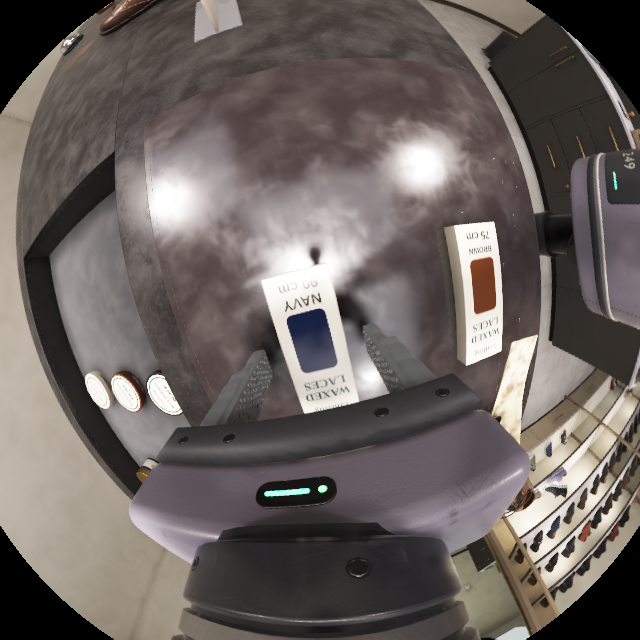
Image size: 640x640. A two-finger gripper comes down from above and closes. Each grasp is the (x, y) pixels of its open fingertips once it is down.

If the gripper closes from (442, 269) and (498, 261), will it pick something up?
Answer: Yes

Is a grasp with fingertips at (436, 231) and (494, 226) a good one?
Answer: No

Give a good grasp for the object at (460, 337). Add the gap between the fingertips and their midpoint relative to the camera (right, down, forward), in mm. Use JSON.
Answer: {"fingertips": [[438, 287], [502, 265]], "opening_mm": 85, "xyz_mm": [144, -42, 178]}

